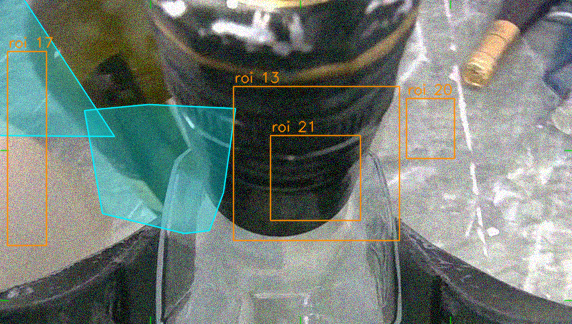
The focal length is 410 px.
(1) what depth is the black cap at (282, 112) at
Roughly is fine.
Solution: 63 mm
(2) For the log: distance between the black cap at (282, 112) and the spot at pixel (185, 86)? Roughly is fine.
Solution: 16 mm
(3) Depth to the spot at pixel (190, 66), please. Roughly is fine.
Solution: 61 mm
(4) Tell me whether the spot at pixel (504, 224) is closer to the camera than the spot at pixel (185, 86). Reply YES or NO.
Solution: NO
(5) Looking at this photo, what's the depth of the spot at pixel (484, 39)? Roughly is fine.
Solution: 368 mm
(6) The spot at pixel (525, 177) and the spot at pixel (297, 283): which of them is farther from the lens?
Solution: the spot at pixel (525, 177)
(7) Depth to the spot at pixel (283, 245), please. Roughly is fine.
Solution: 106 mm
